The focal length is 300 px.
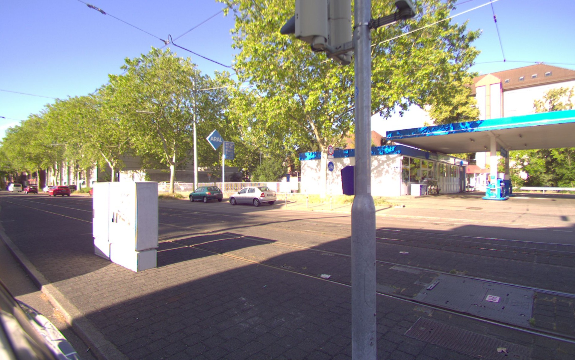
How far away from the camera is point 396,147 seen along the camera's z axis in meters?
22.8

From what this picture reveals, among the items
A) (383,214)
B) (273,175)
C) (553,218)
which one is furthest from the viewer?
(273,175)

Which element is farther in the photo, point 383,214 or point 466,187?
point 466,187

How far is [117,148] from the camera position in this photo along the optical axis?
46929mm

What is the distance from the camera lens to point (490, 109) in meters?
49.3

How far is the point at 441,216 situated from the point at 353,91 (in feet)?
45.6

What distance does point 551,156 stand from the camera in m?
43.1

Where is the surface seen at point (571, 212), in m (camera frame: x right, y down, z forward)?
(13.28, 1.49, 13.74)

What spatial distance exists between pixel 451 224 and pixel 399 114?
11.5 meters

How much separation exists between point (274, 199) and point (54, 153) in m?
61.4

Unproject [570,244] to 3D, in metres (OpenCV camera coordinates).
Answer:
(6.19, 1.37, 6.44)

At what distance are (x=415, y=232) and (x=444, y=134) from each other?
15.0 meters

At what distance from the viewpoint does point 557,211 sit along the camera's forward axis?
14051 millimetres

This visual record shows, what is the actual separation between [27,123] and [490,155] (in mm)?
85630

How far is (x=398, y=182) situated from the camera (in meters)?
22.7

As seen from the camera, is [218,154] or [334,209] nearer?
[334,209]

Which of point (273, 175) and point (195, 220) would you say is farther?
point (273, 175)

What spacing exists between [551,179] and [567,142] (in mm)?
21490

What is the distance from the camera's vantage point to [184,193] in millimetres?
35642

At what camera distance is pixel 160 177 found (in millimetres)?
46902

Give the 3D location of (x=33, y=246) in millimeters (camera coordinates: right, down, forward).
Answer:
(-5848, 1531, 6988)

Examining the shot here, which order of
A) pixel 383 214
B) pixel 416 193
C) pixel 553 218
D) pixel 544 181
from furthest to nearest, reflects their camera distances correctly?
1. pixel 544 181
2. pixel 416 193
3. pixel 383 214
4. pixel 553 218

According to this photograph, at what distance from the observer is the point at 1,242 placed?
7816 millimetres
